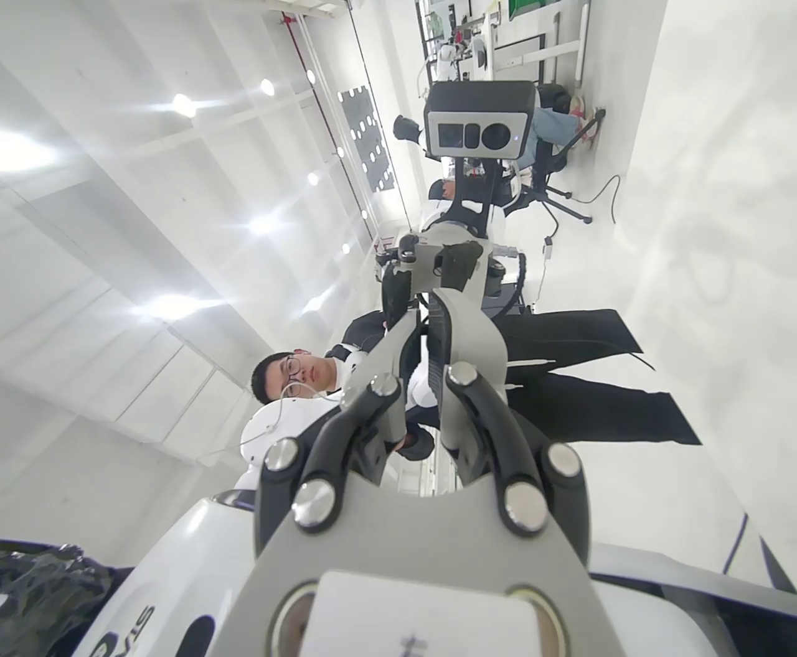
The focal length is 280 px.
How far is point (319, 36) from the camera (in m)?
5.096
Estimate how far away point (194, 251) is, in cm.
337.6
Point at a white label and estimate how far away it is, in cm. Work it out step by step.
Location: (361, 615)
Endpoints: (311, 614), (535, 614)
Size in the image = 535 − 311 = 224 px
Actual size ≈ 3.6 cm
Distance from the camera = focal length × actual size / size in the image = 280 × 3.6 / 224 = 4.5 cm
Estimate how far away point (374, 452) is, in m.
0.079
